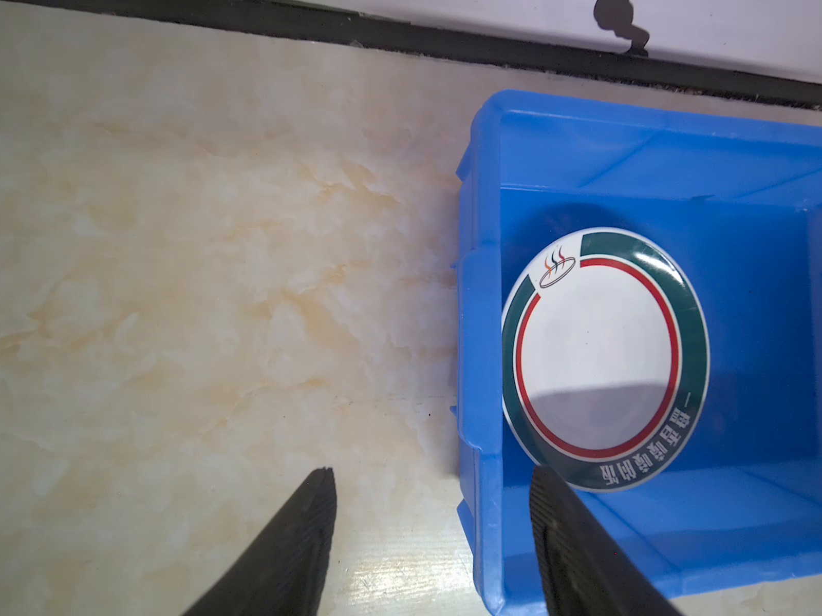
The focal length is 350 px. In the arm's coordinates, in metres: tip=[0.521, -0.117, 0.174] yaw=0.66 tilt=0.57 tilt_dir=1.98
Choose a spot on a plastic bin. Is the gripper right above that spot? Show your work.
Plastic bin: at (779, 208)
Spot straight below the gripper: (389, 391)
Gap right in the picture ≈ 0.361 m
Gap up in the picture ≈ 0.146 m
Picture right, in the arm's axes = (cos(yaw), sin(yaw)) = (cos(0.66), sin(0.66)) = (0.790, 0.613)
Picture up, in the arm's axes = (-sin(yaw), cos(yaw)) = (-0.613, 0.790)
Move = gap right * picture right + gap up * picture up = 0.361 * (0.790, 0.613) + 0.146 * (-0.613, 0.790) = (0.196, 0.337) m
Goal = tip + move = (0.521, -0.117) + (0.196, 0.337) = (0.717, 0.220) m
Length of the move = sqrt(0.196^2 + 0.337^2) = 0.390 m
Lined up (within 0.02 m)? 0.390 >= 0.02, so no
